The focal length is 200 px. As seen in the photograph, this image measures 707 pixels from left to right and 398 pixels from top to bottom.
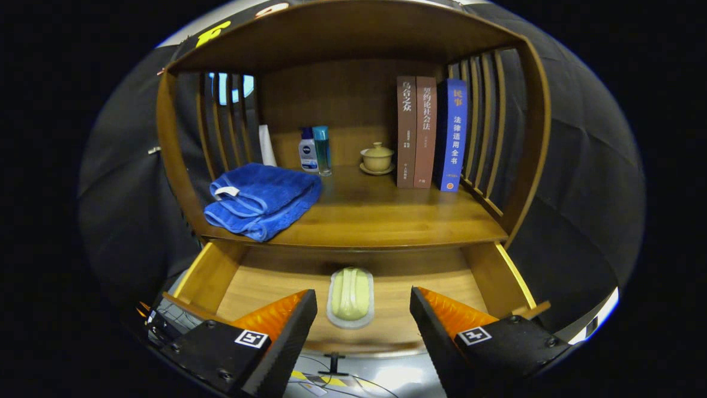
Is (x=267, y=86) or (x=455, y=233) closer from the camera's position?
(x=455, y=233)

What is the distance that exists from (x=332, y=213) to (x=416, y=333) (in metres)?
0.270

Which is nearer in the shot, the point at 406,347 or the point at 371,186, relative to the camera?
the point at 406,347

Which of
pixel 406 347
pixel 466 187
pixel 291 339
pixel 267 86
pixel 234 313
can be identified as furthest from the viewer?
pixel 267 86

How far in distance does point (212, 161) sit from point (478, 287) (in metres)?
0.589

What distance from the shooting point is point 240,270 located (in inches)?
13.80

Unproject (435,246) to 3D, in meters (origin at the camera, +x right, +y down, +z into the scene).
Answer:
(0.112, 0.074, 0.245)

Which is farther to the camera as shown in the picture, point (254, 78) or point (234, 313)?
point (254, 78)

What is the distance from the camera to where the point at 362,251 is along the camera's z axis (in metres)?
0.260

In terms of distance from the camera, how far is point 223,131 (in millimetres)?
346

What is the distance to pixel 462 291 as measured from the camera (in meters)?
0.269

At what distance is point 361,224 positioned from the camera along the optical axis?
0.304 meters

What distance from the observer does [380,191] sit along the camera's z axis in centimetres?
40.6

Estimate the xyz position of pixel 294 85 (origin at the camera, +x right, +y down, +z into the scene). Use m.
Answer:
(-0.170, -0.367, 0.447)

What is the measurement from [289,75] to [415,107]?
1.243ft

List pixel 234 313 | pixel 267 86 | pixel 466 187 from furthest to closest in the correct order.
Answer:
1. pixel 267 86
2. pixel 466 187
3. pixel 234 313

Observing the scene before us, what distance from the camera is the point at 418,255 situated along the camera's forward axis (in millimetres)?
364

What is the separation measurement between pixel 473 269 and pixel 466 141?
1.008ft

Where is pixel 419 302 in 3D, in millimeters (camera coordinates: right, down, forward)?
(43, 79, 108)

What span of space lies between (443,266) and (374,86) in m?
0.519

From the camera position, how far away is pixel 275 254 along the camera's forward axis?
15.54 inches

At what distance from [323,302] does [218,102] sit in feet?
1.655

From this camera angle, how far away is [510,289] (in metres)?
0.177
